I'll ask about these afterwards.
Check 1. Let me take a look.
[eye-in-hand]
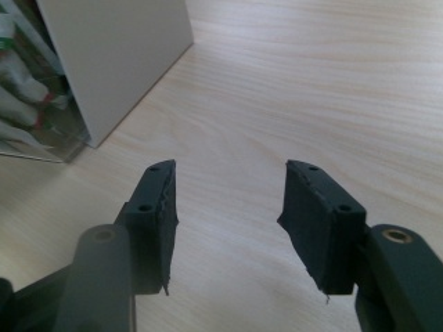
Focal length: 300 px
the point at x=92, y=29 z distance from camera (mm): 169
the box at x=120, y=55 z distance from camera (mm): 193
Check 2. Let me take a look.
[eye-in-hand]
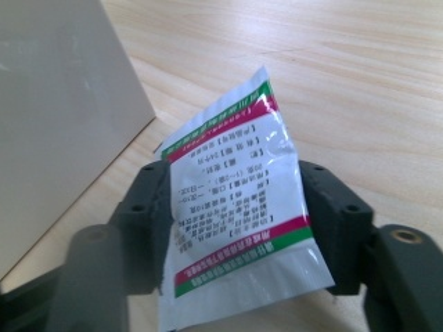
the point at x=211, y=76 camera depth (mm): 174
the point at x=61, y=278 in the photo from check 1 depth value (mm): 63
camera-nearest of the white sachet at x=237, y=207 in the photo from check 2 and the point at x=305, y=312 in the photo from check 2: white sachet at x=237, y=207 in the photo from check 2
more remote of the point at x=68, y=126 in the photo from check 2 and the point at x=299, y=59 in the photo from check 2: point at x=299, y=59 in the photo from check 2
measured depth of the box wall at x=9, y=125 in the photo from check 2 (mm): 102
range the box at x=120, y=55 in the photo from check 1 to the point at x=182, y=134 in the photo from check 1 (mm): 66
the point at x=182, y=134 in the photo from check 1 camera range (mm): 202
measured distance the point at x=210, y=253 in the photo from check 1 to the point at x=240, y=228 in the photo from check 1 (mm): 21
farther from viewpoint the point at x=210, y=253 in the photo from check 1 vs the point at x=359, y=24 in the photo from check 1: point at x=359, y=24 in the photo from check 1
